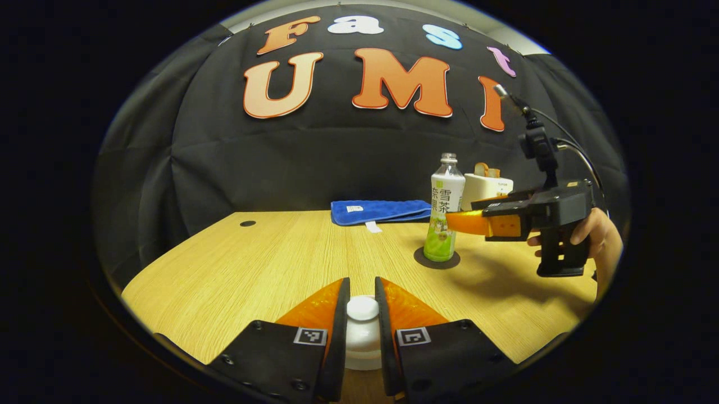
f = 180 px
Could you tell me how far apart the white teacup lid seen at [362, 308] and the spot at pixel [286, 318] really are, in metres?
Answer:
0.050
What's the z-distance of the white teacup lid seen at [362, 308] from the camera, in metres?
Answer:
0.101
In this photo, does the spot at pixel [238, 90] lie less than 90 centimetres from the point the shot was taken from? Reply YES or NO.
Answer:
YES
